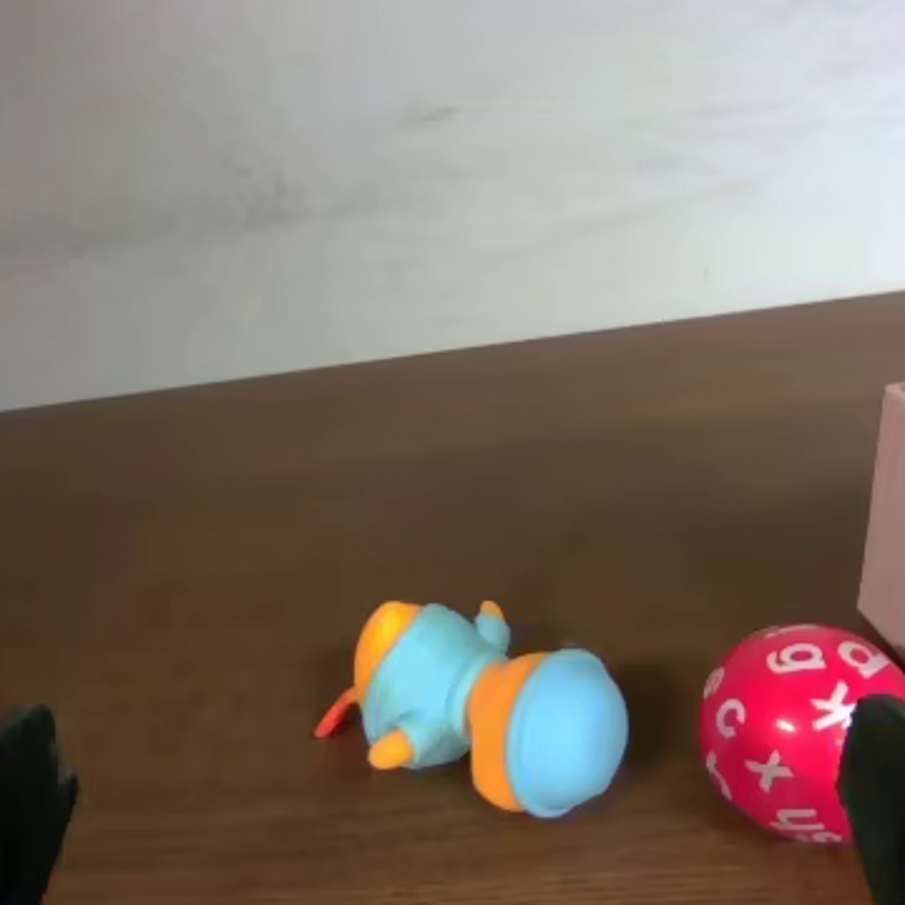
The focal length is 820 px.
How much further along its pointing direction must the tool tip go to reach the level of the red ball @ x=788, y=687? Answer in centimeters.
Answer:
Approximately 11.3 cm.
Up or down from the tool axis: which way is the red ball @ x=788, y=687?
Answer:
Down.
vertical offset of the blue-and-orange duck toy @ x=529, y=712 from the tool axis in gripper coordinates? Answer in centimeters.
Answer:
Down: 11.1 cm.
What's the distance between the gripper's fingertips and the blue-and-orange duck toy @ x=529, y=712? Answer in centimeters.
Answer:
Approximately 16.6 cm.
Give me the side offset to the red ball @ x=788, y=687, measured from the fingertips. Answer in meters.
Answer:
Right: 0.095 m.
